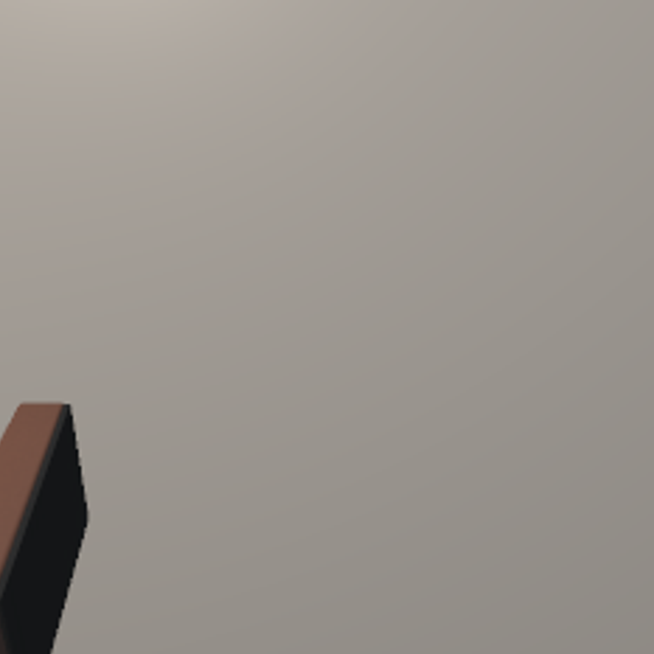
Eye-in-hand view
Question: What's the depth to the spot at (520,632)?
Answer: Roughly 374 millimetres

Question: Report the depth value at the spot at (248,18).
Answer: Roughly 350 millimetres

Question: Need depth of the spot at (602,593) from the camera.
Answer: Roughly 369 millimetres

